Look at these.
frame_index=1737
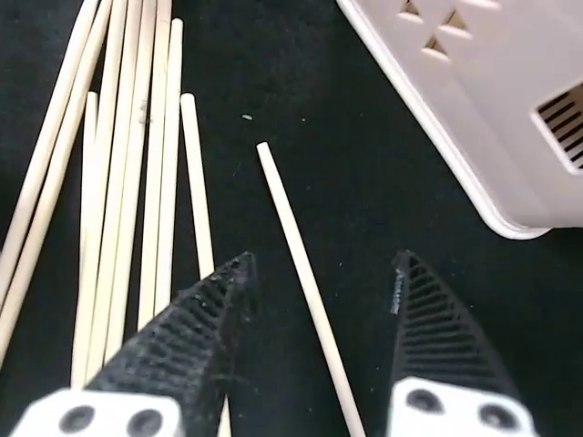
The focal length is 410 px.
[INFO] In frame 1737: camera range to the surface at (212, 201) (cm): 17.2
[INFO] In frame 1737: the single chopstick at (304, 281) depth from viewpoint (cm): 16.9
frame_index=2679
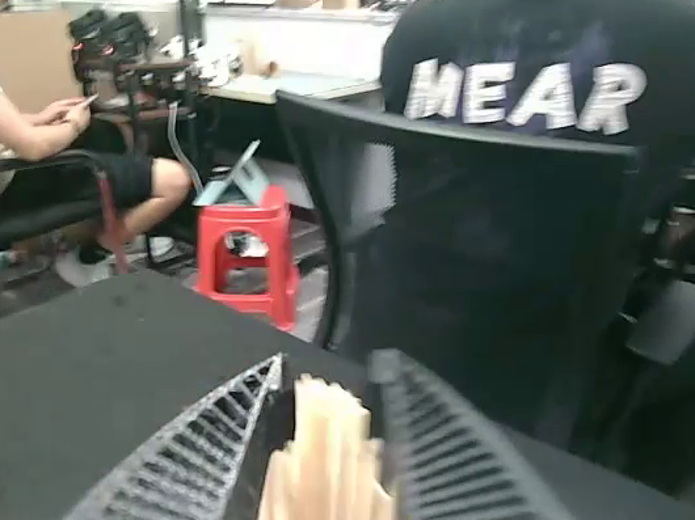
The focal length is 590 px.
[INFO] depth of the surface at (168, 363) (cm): 52.9
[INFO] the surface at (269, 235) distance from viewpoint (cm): 152.1
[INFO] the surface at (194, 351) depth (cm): 54.4
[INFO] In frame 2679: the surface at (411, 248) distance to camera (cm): 70.4
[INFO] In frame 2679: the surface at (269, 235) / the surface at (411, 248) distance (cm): 86.3
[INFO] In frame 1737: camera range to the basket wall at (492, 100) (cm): 13.8
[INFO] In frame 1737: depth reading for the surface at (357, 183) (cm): 17.4
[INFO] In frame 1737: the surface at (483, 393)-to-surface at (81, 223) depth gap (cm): 9.0
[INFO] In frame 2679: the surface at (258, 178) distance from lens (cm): 163.3
